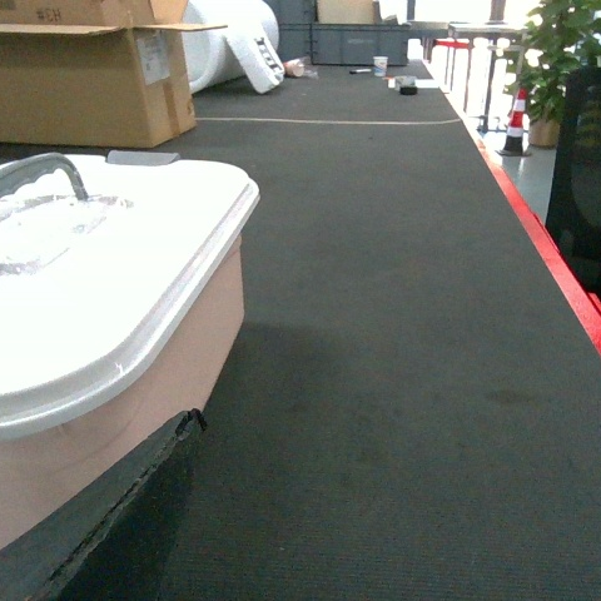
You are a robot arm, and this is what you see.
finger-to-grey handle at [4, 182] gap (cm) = 34.1
